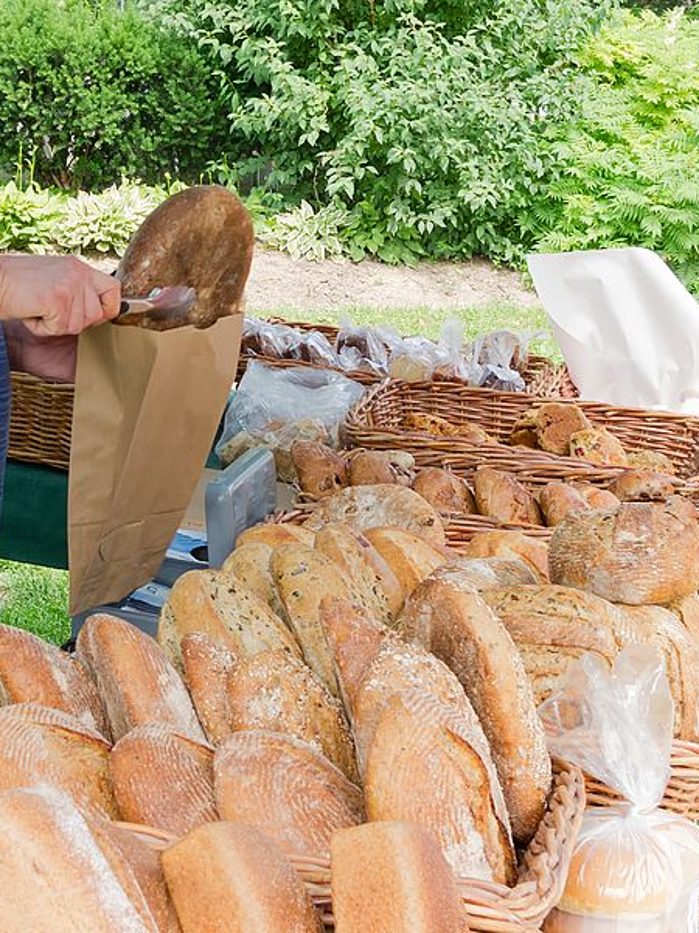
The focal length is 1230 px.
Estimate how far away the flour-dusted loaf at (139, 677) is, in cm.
120.5
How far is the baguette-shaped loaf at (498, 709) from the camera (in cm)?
114.4
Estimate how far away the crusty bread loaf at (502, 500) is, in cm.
219.5
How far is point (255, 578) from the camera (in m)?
1.517
